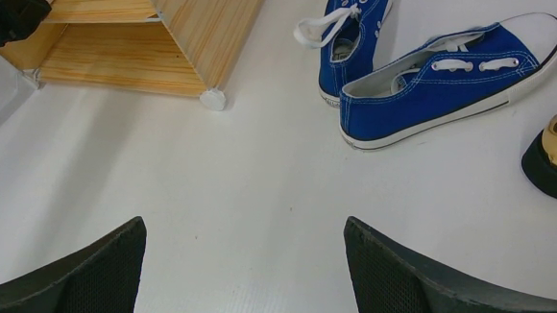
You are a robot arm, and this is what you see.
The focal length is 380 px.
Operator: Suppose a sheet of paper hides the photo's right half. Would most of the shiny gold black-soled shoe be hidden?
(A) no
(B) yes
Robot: (B) yes
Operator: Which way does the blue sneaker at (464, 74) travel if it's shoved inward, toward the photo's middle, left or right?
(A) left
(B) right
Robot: (A) left
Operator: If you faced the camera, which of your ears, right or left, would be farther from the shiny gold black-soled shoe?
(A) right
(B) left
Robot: (A) right
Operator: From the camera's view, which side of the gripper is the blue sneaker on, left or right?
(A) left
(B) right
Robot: (B) right
